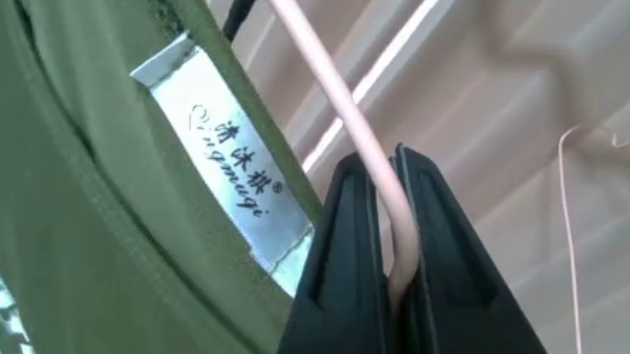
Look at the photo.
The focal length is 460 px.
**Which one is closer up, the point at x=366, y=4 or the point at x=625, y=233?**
point at x=625, y=233

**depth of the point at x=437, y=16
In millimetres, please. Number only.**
643

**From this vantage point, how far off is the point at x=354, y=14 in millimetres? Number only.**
718

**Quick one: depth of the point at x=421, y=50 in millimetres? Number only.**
674

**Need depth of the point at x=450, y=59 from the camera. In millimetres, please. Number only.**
648

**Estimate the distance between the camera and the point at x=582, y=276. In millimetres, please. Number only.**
639

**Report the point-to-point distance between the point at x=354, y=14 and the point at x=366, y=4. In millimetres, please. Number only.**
25

